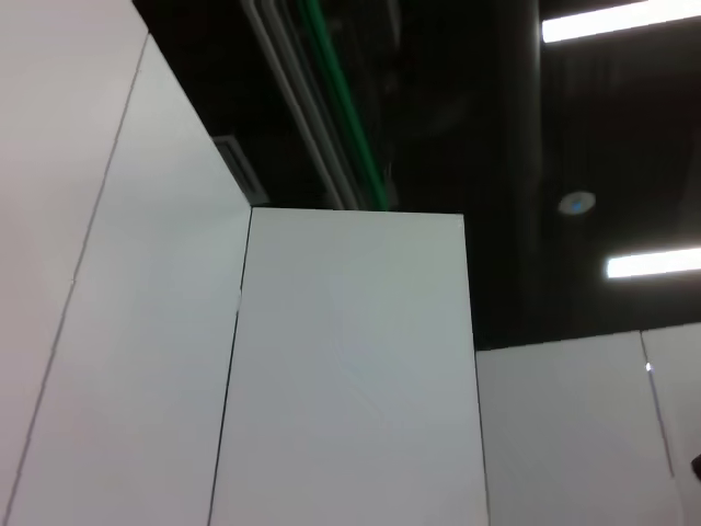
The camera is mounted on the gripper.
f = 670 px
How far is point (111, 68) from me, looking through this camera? Around 80.7 centimetres
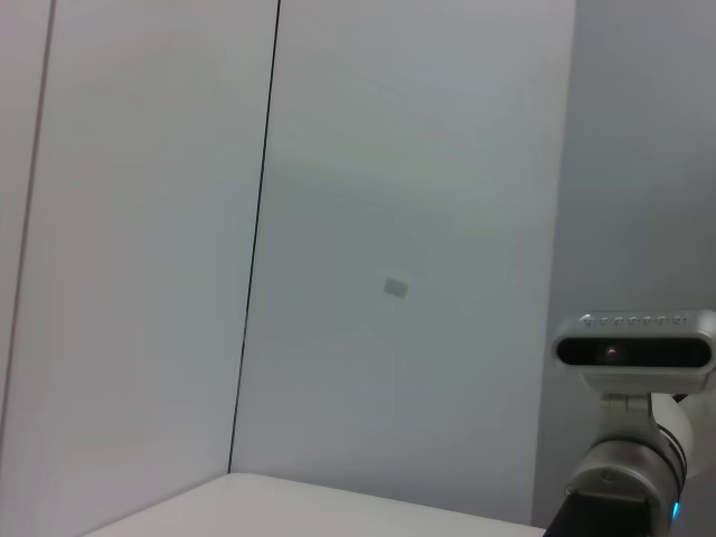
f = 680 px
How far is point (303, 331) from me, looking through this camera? Around 92.9 centimetres
